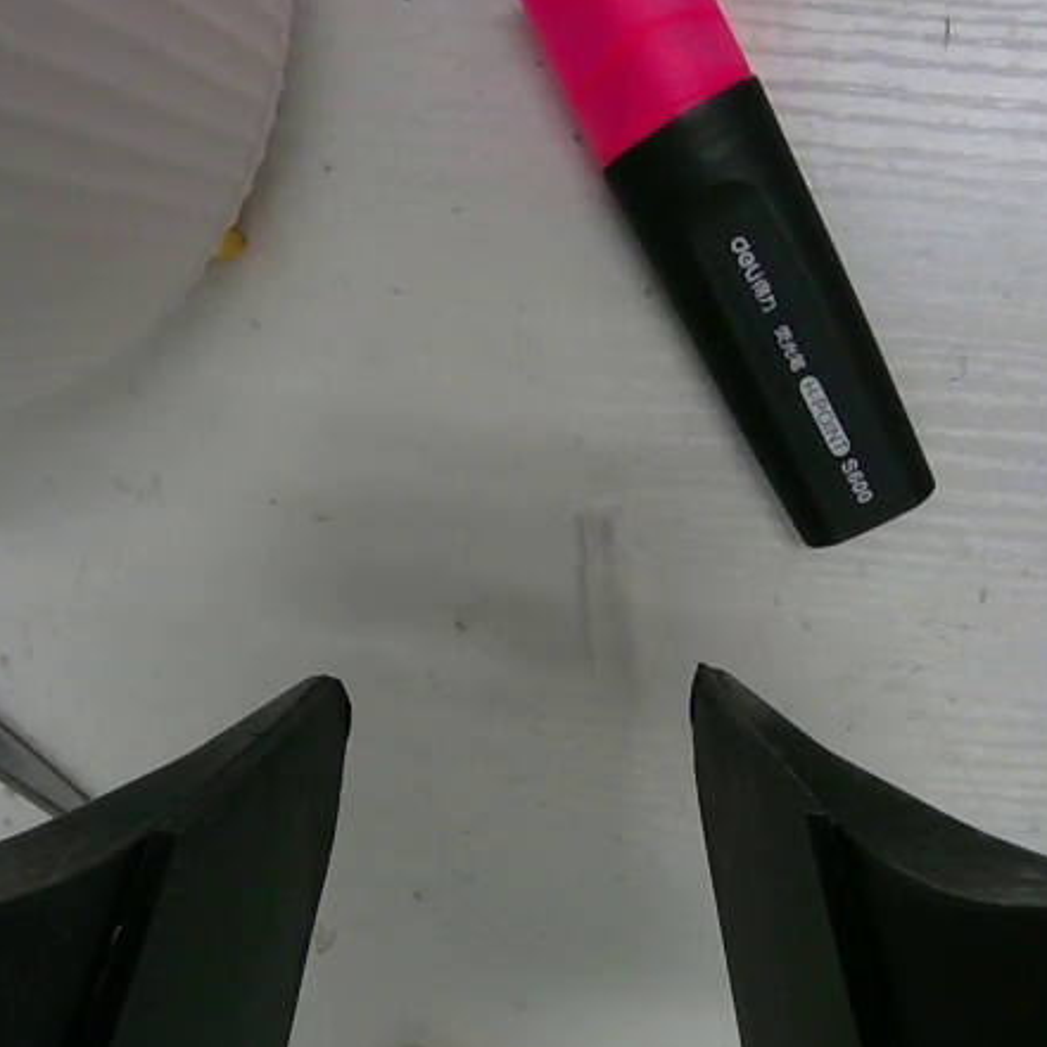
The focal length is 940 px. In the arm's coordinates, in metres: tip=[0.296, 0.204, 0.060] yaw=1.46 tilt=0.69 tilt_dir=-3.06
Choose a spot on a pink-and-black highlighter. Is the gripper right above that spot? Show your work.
Pink-and-black highlighter: at (749, 281)
Spot straight below the gripper: (553, 635)
Offset right in the picture ≈ 0.036 m
Offset up in the picture ≈ 0.063 m
Picture right, in the arm's axes = (cos(yaw), sin(yaw)) = (cos(1.46), sin(1.46)) = (0.111, 0.994)
Picture up, in the arm's axes = (-sin(yaw), cos(yaw)) = (-0.994, 0.111)
Move = offset right × picture right + offset up × picture up = 0.036 × (0.111, 0.994) + 0.063 × (-0.994, 0.111) = (-0.059, 0.043) m
Goal = tip + move = (0.296, 0.204) + (-0.059, 0.043) = (0.237, 0.247) m
Distance to move = √((-0.059)² + 0.043²) = 0.073 m
Lined up (within 0.02 m)? 0.073 ≥ 0.02, so no
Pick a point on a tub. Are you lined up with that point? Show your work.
Tub: at (48, 186)
Spot straight below the gripper: (553, 635)
Offset right in the picture ≈ -0.043 m
Offset up in the picture ≈ 0.072 m
Picture right, in the arm's axes = (cos(yaw), sin(yaw)) = (cos(1.46), sin(1.46)) = (0.111, 0.994)
Picture up, in the arm's axes = (-sin(yaw), cos(yaw)) = (-0.994, 0.111)
Move = offset right × picture right + offset up × picture up = -0.043 × (0.111, 0.994) + 0.072 × (-0.994, 0.111) = (-0.076, -0.035) m
Goal = tip + move = (0.296, 0.204) + (-0.076, -0.035) = (0.220, 0.169) m
Distance to move = √((-0.076)² + (-0.035)²) = 0.084 m
Lined up (within 0.02 m)? 0.084 ≥ 0.02, so no
